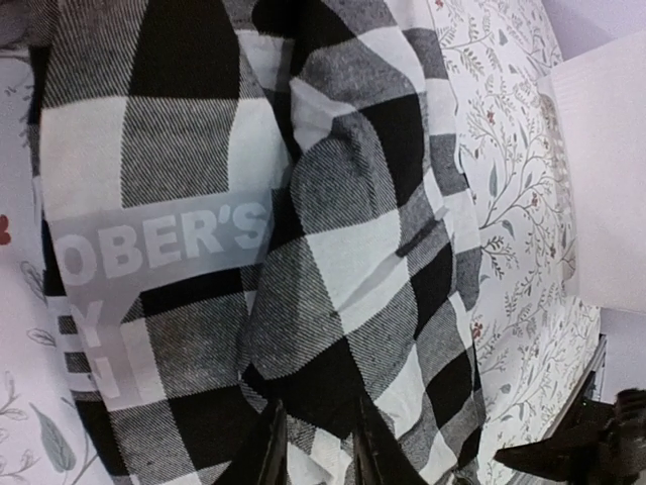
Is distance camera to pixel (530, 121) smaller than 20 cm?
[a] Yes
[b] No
b
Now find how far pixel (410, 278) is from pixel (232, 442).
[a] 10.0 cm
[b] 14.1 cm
a
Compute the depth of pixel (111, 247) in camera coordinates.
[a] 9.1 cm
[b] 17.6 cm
a
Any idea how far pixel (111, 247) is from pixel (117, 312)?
2.2 cm
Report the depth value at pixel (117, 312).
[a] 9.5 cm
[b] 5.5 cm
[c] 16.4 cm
a
